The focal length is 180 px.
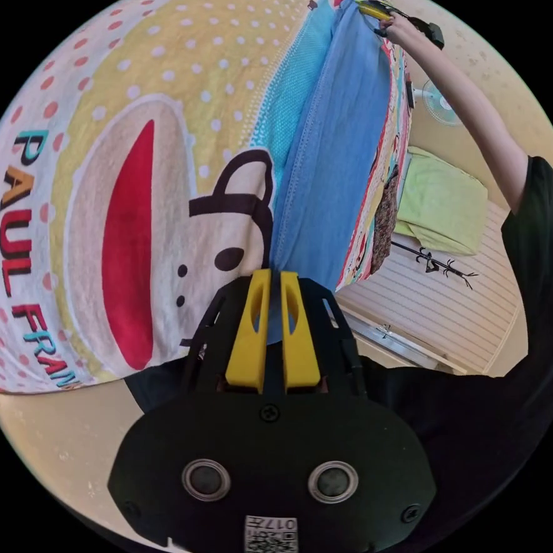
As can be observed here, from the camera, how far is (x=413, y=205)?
1135 mm

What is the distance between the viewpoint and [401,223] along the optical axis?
50.92 inches

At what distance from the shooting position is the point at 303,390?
0.198 feet

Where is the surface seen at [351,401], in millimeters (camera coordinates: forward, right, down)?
(47, 25, 42)

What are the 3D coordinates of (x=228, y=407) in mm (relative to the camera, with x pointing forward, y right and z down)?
(47, -16, 43)

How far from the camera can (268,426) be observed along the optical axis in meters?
0.042

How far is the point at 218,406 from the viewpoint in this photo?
0.155 feet

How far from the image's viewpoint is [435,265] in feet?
4.098

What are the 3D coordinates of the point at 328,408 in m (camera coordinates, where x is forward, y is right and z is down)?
(0.046, 0.017, 0.043)

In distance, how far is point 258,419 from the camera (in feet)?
0.146

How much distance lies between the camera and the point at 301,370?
6.4 centimetres

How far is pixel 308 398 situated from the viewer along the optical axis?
0.050m
